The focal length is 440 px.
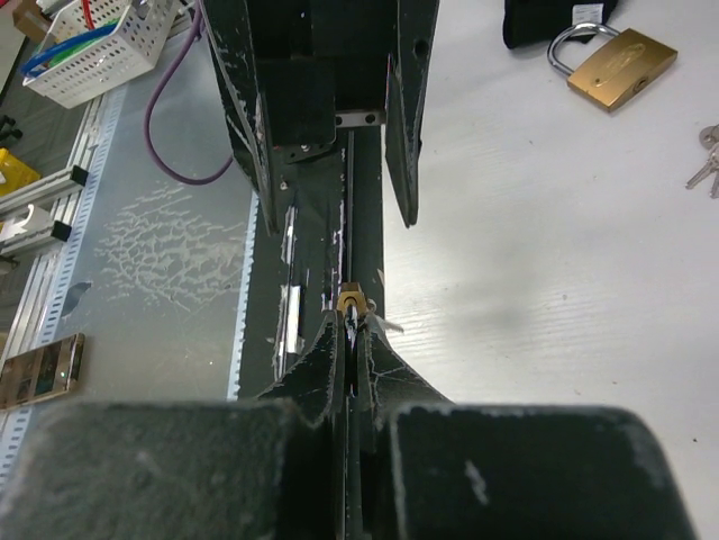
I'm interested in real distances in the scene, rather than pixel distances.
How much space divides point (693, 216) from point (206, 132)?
58.9 centimetres

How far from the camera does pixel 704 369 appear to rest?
0.922 ft

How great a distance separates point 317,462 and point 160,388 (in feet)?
1.640

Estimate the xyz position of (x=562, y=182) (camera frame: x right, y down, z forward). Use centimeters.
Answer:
(17.2, -7.5, 37.0)

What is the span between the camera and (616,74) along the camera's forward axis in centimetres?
36.6

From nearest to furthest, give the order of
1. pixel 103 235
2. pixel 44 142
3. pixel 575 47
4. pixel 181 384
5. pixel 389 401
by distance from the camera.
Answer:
pixel 389 401 → pixel 575 47 → pixel 181 384 → pixel 103 235 → pixel 44 142

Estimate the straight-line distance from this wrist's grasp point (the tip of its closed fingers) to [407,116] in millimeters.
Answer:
108

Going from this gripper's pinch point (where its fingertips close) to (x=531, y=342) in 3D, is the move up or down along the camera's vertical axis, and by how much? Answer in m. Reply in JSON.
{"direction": "down", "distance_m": 0.038}

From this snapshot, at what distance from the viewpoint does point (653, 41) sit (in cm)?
36.3

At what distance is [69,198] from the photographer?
0.750 m

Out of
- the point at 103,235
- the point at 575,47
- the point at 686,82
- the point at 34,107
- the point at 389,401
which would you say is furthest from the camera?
the point at 34,107

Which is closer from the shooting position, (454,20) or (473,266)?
(473,266)

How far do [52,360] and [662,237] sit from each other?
69.3 cm

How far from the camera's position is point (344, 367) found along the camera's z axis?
0.326 feet

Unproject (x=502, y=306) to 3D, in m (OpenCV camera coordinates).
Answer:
(0.116, 0.028, 0.355)

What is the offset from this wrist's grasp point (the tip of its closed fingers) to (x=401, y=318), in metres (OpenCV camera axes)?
(0.039, 0.025, 0.242)

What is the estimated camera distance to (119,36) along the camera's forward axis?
71.2 centimetres

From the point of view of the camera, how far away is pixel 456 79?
46.4cm

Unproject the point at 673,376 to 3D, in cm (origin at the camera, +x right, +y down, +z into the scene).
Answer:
(20.8, 6.9, 28.7)

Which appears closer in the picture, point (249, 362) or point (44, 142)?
point (249, 362)

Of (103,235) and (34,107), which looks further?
(34,107)

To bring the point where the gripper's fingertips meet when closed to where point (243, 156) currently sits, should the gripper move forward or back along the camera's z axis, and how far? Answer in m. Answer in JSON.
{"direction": "forward", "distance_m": 0.090}

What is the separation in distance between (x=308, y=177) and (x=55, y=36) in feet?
2.520

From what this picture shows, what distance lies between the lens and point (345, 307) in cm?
16.2

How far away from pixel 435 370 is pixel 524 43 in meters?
0.329

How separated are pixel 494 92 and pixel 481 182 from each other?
0.103 meters

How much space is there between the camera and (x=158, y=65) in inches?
30.97
